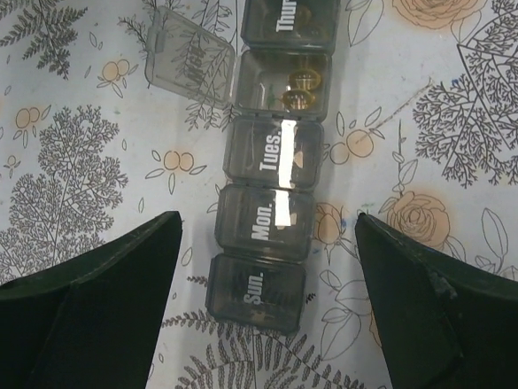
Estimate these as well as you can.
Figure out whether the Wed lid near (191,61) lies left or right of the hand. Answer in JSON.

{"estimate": "left"}

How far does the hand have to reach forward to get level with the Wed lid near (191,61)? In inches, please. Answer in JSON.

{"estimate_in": 1.5}

